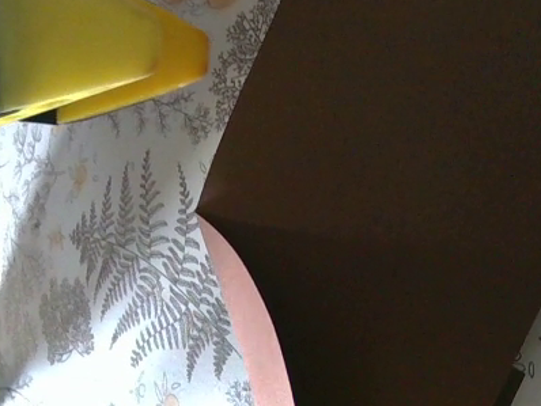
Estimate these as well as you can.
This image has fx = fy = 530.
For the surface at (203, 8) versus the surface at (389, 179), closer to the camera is the surface at (389, 179).
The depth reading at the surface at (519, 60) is 13.6 centimeters.
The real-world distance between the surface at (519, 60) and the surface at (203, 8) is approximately 15.8 centimeters.
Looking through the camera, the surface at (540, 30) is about 13.5 centimeters away.
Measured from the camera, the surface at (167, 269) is 24.3 centimeters away.
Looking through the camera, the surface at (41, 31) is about 12.0 centimeters away.
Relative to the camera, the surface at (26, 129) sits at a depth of 39.2 centimeters.
